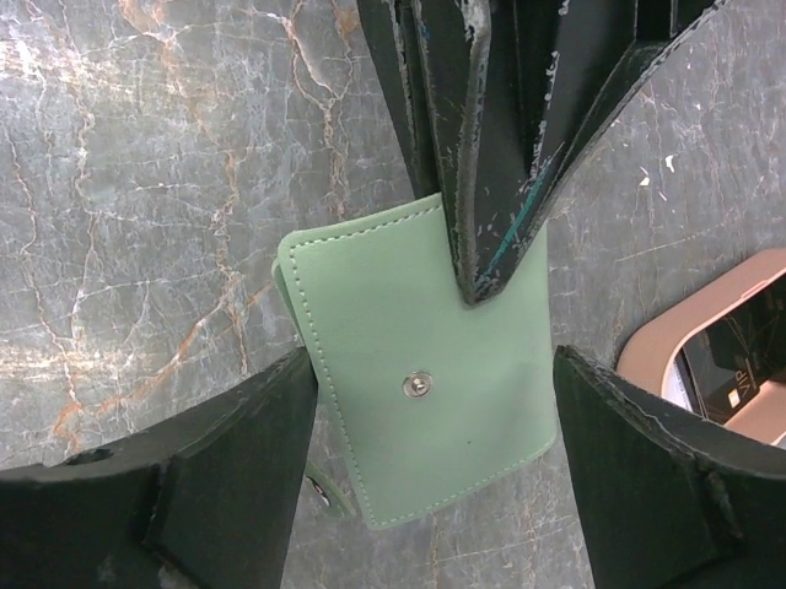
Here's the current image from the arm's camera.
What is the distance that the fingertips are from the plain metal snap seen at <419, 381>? roughly 9 mm
